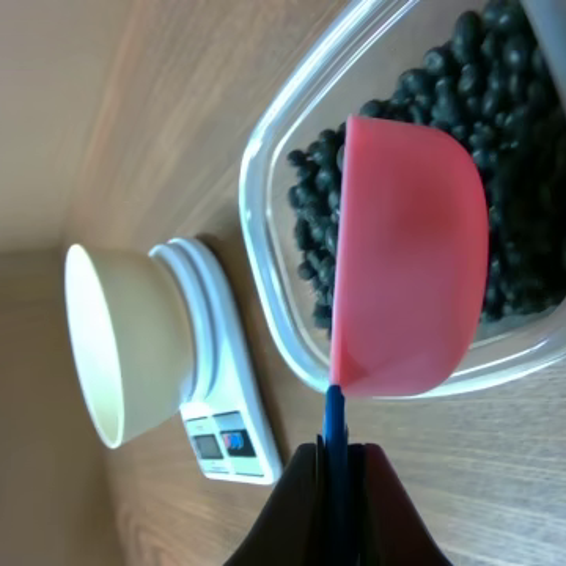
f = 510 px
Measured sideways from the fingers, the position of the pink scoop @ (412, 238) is 15 millimeters to the right.
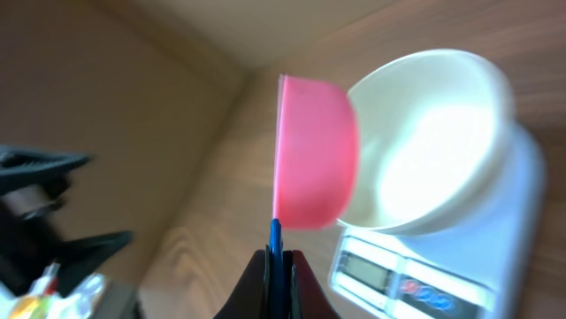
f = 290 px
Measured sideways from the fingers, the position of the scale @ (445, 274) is 134 millimeters to the right.
